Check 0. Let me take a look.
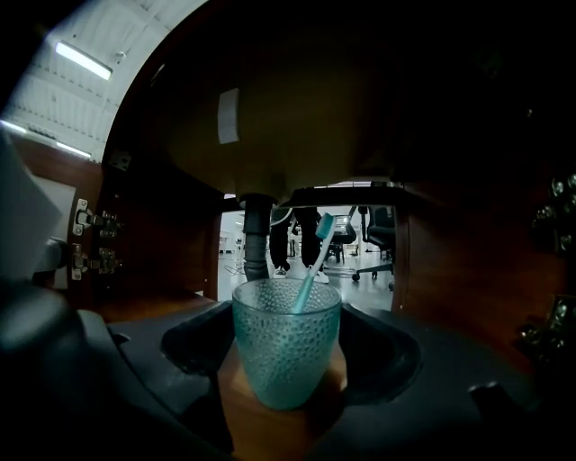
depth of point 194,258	36.7 cm.
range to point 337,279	117.3 cm.
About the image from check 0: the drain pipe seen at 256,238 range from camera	17.8 cm.
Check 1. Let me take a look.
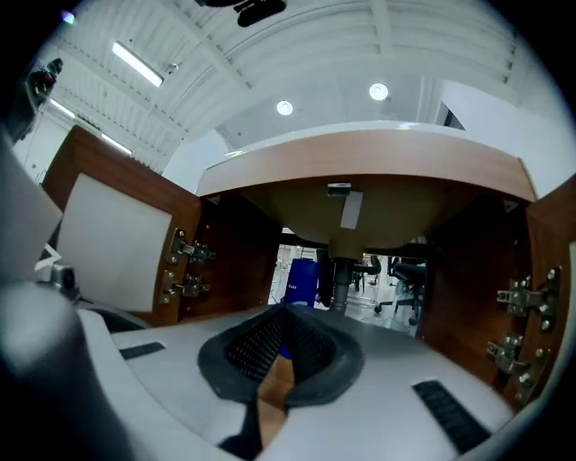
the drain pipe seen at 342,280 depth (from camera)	25.2 cm.
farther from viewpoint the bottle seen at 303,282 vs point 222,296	Point 222,296.
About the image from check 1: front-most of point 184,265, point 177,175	Point 184,265.
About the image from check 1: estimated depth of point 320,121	396.0 cm.
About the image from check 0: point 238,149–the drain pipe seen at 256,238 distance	11.4 cm.
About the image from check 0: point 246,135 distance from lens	12.3 cm.
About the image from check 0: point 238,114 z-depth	10.6 cm.
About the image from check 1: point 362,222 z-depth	20.7 cm.
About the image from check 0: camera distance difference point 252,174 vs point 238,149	2.6 cm.
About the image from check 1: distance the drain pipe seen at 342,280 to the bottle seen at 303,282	8.7 cm.
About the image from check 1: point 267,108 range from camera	378.2 cm.
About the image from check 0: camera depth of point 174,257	29.9 cm.
